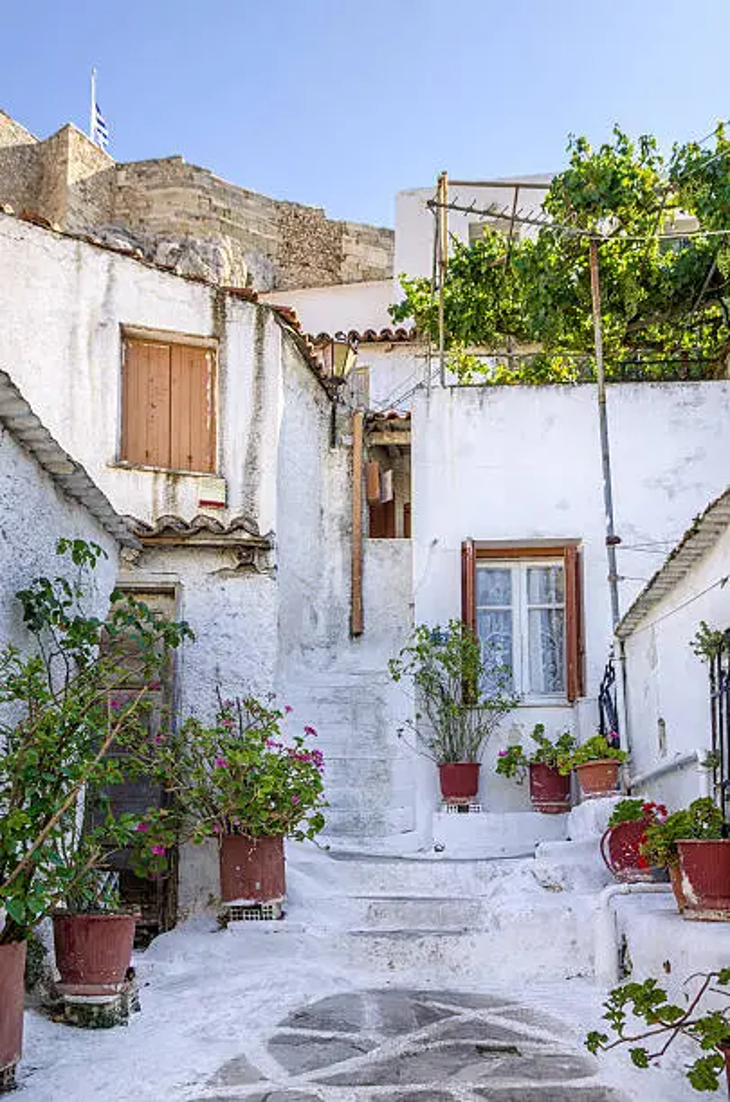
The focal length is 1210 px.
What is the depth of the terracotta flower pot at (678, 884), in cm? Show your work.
Edge pixels: (672, 861), (682, 914)
Real size ≈ 26.2 cm
Size in pixels = √((682 - 672)² + (914 - 861)²) = 54 px
Depth = focal length · real size / size in pixels = 1210 · 26.2 / 54 = 587.1 cm
